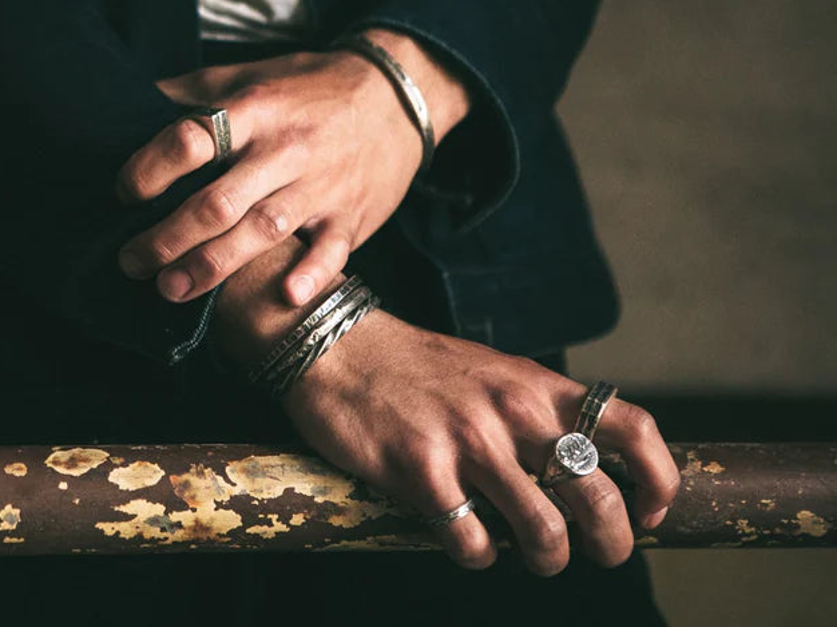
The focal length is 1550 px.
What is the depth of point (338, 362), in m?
0.655
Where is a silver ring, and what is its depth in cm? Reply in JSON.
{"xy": [594, 408], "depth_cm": 61.4}
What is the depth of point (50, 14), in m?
0.731
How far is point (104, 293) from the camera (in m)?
0.698
